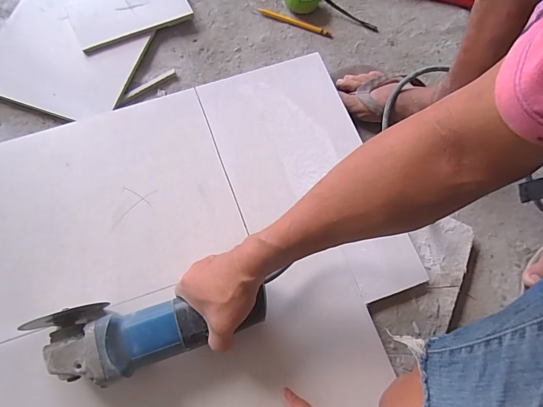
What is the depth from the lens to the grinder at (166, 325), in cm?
42.5
